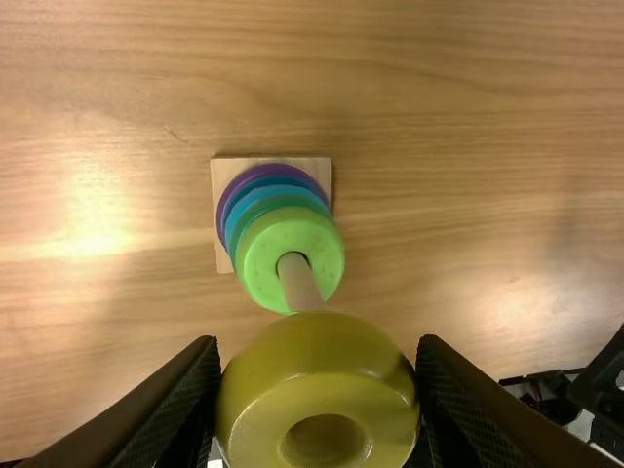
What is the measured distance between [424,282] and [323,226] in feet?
0.631

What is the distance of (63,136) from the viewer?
25.2 centimetres

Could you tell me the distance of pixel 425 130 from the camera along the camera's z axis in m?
0.300

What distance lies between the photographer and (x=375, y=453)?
84 mm

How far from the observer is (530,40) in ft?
0.970

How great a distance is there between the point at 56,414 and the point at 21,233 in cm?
15.5

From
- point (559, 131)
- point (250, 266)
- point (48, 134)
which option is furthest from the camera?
point (559, 131)

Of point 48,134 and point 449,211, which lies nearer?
point 48,134

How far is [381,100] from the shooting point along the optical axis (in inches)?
11.28

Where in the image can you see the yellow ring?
[314, 364]

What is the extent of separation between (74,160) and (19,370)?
173mm

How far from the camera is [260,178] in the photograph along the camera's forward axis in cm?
23.3

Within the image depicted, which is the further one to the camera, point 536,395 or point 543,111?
point 536,395

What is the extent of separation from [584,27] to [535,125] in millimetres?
81

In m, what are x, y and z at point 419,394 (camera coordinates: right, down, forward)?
(0.025, 0.039, 0.092)

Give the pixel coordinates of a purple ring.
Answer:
[222,217]

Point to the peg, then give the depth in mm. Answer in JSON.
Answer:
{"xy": [300, 281], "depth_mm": 162}

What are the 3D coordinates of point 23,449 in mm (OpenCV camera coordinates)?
(-240, 179, 312)

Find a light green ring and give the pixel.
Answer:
[258, 255]

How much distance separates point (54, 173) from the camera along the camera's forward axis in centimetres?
25.7

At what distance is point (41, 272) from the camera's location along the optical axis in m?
0.274
